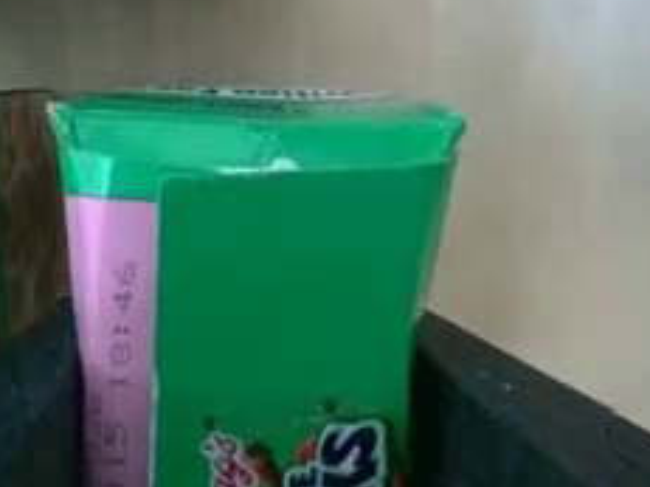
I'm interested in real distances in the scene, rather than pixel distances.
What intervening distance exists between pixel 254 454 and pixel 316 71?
172 millimetres

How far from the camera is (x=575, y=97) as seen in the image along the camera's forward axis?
0.812 feet

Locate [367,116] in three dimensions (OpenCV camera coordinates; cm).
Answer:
(0.4, -1.2, 8.8)

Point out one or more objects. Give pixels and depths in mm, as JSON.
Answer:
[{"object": "green box", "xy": [265, 378], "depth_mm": 86}]

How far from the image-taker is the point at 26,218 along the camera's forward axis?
0.179 meters

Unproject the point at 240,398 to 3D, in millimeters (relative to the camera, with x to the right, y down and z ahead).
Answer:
(-8, 14, 86)

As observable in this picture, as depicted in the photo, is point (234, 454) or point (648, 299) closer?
point (234, 454)

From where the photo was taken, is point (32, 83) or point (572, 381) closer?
point (32, 83)

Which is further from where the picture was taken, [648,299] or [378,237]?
[648,299]

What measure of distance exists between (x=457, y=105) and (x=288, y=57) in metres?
0.062

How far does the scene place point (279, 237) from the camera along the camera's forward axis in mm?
84

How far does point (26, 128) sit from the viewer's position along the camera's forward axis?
181mm

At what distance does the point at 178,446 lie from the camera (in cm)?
8.6

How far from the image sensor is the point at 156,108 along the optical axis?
86 millimetres

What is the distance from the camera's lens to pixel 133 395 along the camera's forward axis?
0.085 metres

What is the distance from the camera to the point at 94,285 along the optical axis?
0.084 m
